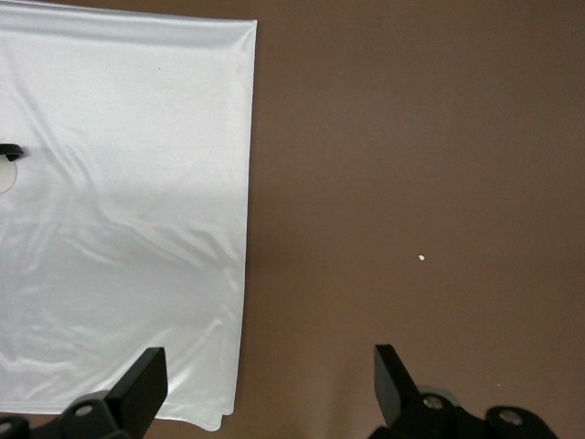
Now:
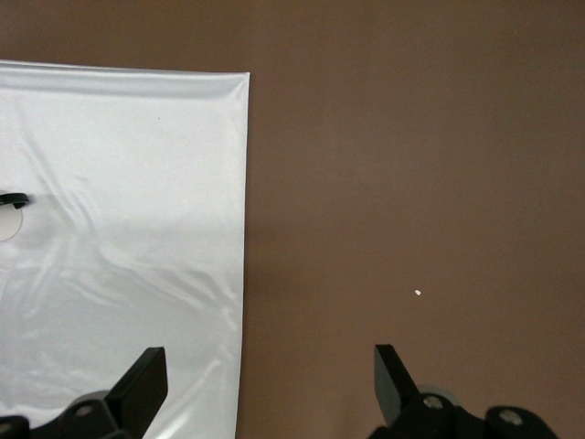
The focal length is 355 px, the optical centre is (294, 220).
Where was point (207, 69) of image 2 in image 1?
[212, 16]
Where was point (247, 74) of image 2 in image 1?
[254, 22]
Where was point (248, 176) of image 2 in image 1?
[253, 134]
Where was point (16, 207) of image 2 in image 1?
[10, 159]
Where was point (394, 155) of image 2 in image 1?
[405, 116]
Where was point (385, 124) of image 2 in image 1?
[398, 82]
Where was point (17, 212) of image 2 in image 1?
[11, 165]
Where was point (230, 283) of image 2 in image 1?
[233, 243]
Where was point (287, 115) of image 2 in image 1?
[295, 69]
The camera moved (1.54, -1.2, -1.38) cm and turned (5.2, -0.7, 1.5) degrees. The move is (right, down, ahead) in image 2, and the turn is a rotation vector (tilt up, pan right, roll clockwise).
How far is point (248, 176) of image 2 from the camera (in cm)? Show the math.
In image 1: (253, 134)
Lens distortion: small
With the camera's turn undone = (253, 134) rotated by (-5.2, 0.7, -1.5) degrees = (256, 169)
Disparity in x = 256 − 248 = 8 px, too small to triangulate
Estimated depth ≈ 59.5 cm
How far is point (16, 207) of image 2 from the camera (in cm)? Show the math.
In image 1: (10, 159)
Lens distortion: small
With the camera's turn undone = (10, 159) rotated by (-5.2, 0.7, -1.5) degrees = (19, 199)
Disparity in y = 199 − 207 = -8 px, too small to triangulate
Estimated depth ≈ 59.2 cm
